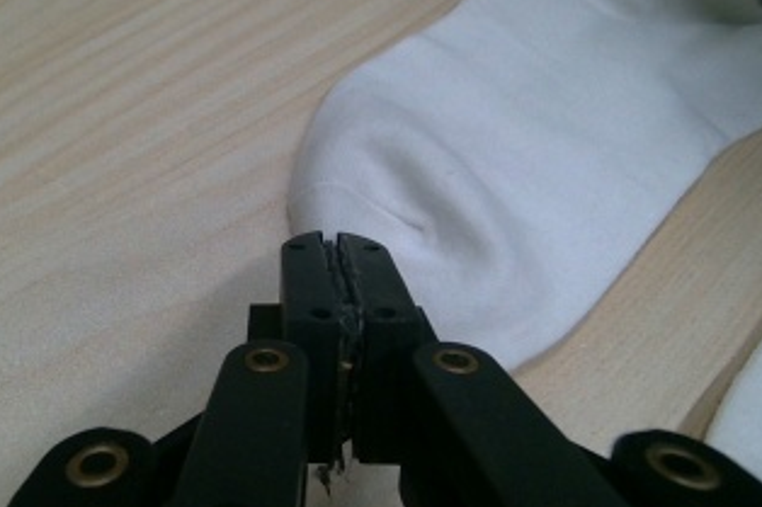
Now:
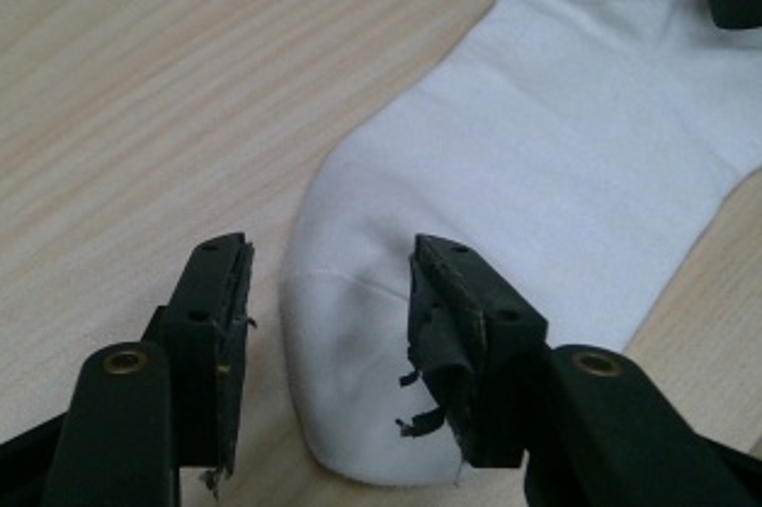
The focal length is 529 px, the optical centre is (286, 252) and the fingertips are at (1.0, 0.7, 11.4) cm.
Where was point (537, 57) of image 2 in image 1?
[539, 15]
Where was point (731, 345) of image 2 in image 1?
[683, 300]
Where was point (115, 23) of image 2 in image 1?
out of view
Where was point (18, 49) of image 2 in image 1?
out of view
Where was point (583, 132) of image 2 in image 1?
[579, 89]
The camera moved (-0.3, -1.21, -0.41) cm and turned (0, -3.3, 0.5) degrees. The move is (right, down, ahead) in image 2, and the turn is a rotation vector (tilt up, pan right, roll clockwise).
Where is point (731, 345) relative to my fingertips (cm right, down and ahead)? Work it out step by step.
Same point in image 1: (683, 300)
Lens distortion: small
Corrected for the turn = (683, 300) rotated by (0, 3.3, -0.5) degrees = (733, 298)
Parallax in y = 298 - 345 = -47 px
Pixels from centre = 298 - 252 = 46 px
Depth = (focal length · move down - pixels from centre · move ahead) / parallax = (529 · (-1.21) - 46 · (-0.41)) / (-47) = (-640.09 - (-18.86)) / (-47) = -621.23 / (-47) = 13.2 cm
Right of the camera = (x - centre x) · depth / focal length = (731 - 286) · 13.2 / 529 = 11.1 cm
Down from the camera = (y - centre y) · depth / focal length = (345 - 252) · 13.2 / 529 = 2.3 cm
Offset = (right, down, depth) - fingertips = (11.1, 2.3, 13.2) - (1.0, 0.7, 11.4) = (10.1, 1.6, 1.8) cm
Would the fingertips close on that exact spot? no
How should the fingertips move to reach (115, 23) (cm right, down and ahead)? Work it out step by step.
Same point in image 1: out of view, so can't triangulate
Depth by eye ≈ 15.9 cm
Right of the camera = (x - centre x) · depth / focal length = (115 - 286) · 15.9 / 529 = -5.1 cm
Down from the camera = (y - centre y) · depth / focal length = (23 - 252) · 15.9 / 529 = -6.9 cm
Offset = (right, down, depth) - fingertips = (-5.1, -6.9, 15.9) - (1.0, 0.7, 11.4) = (-6.1, -7.6, 4.5) cm
Would the fingertips close on that exact spot? no
